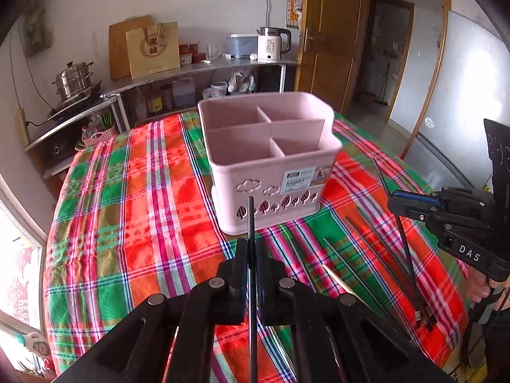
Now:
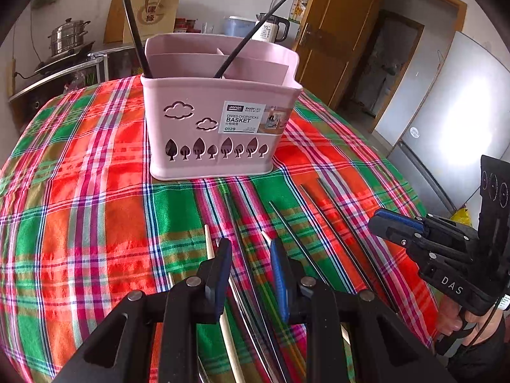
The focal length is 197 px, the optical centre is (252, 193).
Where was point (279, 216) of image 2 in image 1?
[333, 249]
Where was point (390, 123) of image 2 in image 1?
[404, 109]
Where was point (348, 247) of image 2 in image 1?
[385, 262]
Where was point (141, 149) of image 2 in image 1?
[203, 206]
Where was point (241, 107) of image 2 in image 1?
[298, 173]
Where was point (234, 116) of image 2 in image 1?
[292, 180]
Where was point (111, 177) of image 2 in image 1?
[187, 240]
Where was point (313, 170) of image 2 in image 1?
[352, 200]
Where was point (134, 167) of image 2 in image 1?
[204, 226]
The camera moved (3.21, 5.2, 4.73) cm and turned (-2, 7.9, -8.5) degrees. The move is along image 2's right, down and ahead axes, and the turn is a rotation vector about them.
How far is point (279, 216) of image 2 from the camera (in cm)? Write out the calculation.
In image 1: (333, 249)
Lens distortion: too large to triangulate
Depth ≈ 19.5 cm
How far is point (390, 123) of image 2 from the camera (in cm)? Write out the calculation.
In image 1: (404, 109)
Lens distortion: too large to triangulate
Depth ≈ 212.7 cm
